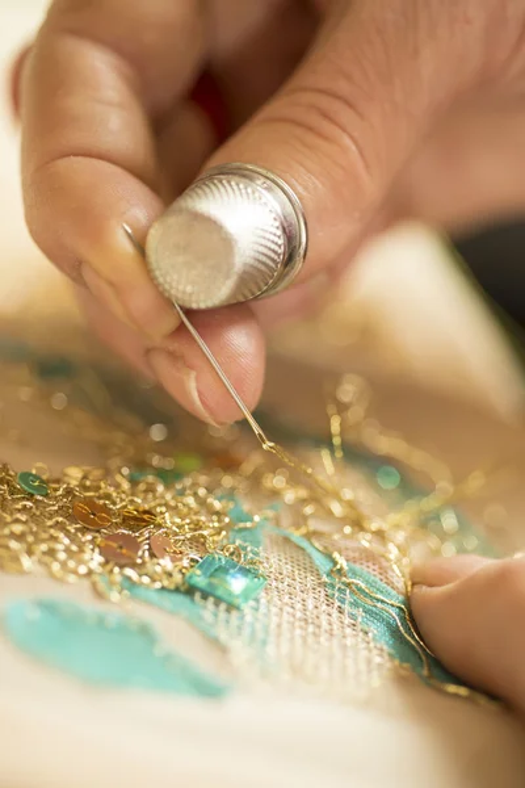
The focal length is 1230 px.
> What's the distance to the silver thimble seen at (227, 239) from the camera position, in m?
0.161 metres
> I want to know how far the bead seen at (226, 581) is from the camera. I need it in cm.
16.4 centimetres
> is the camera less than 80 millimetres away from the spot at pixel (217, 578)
nope
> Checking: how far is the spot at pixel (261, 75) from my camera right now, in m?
0.241 metres
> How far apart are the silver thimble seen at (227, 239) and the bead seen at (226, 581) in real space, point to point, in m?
0.045 metres
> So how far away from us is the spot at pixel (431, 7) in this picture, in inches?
7.4 inches
